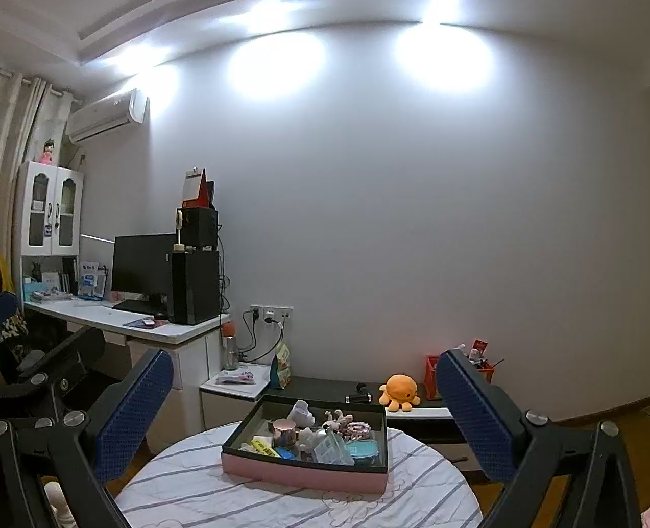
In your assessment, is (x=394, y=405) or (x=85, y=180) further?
(x=85, y=180)

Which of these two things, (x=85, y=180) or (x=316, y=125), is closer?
(x=316, y=125)

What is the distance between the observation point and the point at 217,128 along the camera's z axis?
1.728 m

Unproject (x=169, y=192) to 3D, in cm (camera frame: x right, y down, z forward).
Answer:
(-97.9, -45.8, 179.4)

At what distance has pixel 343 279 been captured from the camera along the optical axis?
1623 millimetres

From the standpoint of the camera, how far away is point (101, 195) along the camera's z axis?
192.1 centimetres

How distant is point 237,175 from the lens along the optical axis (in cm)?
170.9

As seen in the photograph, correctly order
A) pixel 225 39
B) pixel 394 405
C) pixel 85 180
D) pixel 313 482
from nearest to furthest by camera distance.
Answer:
1. pixel 313 482
2. pixel 394 405
3. pixel 225 39
4. pixel 85 180

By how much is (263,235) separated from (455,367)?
164.3 centimetres

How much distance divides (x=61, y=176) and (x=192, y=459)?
7.936 ft

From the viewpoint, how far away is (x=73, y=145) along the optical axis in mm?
1971

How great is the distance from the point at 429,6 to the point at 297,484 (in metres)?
2.224

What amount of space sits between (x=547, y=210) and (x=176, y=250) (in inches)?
77.97

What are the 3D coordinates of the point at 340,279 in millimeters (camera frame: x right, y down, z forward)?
(82, 78, 1626)

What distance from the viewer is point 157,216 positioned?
5.957 ft

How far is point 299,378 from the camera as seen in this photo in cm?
163.8

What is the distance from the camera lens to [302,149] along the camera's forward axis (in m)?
1.644

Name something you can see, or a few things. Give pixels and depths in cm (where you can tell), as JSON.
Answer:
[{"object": "clear plastic case", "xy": [334, 449]}, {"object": "shiny pink cup", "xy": [286, 431], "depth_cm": 53.2}, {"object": "white desk", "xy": [177, 332], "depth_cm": 127.2}, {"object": "light blue case", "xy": [364, 451], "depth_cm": 48.5}, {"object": "orange soft toy", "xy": [400, 391], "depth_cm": 129.4}, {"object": "black screen", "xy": [143, 265], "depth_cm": 164.4}]
